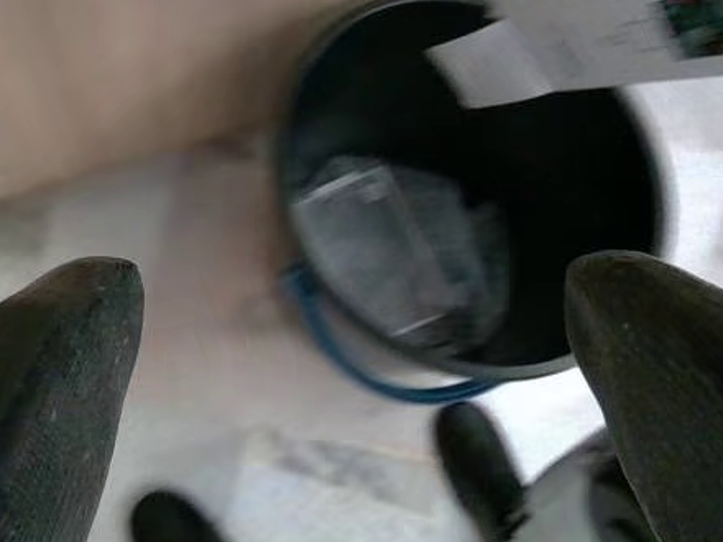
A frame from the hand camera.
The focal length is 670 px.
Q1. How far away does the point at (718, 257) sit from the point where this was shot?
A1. 843mm.

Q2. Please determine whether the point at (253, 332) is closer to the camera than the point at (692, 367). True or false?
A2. False

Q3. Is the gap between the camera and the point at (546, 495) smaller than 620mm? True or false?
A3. True

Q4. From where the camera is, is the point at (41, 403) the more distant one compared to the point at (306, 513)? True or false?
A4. False

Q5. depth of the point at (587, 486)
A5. Roughly 405mm.

